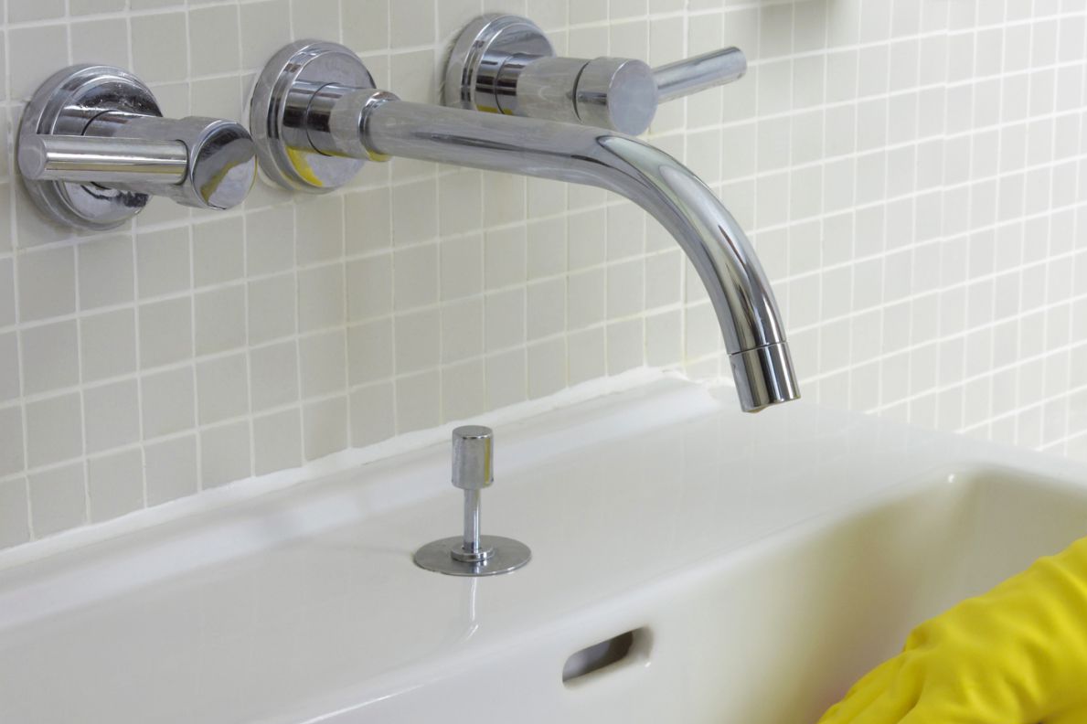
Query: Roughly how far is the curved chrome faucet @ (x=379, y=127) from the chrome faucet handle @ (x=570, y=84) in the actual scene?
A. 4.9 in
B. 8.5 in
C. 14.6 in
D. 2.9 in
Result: D
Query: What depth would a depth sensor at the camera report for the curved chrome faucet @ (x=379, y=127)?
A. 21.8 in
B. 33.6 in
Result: B
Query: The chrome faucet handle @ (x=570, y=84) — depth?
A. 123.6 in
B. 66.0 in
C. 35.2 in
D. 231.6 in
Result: C
